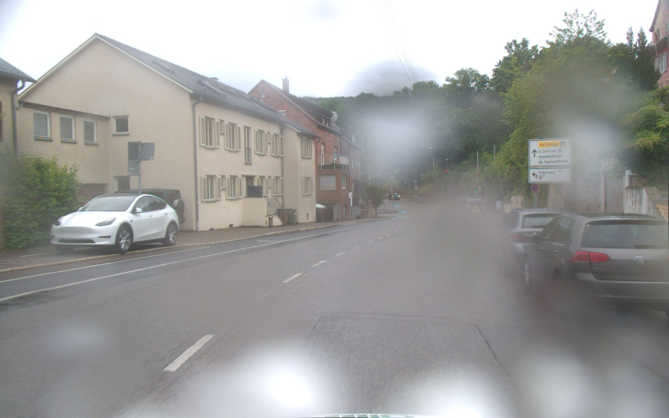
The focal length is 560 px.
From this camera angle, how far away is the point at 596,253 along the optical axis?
748 cm

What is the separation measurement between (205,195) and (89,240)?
45.0 ft

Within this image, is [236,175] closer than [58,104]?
No

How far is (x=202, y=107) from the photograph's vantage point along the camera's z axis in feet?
93.2

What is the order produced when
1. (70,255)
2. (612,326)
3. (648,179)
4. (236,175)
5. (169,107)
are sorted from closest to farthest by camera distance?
(612,326) → (70,255) → (648,179) → (169,107) → (236,175)

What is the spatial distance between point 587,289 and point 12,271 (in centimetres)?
1052

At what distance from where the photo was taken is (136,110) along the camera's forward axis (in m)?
27.8

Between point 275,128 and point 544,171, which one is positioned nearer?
point 544,171

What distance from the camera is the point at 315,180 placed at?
44831mm

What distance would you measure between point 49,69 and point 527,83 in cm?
2688

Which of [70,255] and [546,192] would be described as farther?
[546,192]

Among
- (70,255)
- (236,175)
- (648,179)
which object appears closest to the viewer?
(70,255)

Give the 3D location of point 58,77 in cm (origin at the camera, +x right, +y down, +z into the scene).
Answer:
(-1434, -619, 2864)

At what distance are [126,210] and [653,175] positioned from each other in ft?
51.6

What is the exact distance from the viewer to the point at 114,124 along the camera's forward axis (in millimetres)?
28134

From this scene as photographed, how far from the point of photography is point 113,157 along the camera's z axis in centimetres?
2814

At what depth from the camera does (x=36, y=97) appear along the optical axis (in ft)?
93.0

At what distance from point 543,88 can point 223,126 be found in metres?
19.2

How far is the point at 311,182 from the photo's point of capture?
143ft

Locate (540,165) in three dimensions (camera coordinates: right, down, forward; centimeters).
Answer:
(944, -180, 2647)

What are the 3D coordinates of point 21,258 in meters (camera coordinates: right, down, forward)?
(-7.75, 1.23, 13.70)

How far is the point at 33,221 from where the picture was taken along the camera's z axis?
54.1 ft

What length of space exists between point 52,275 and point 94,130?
17.7 metres
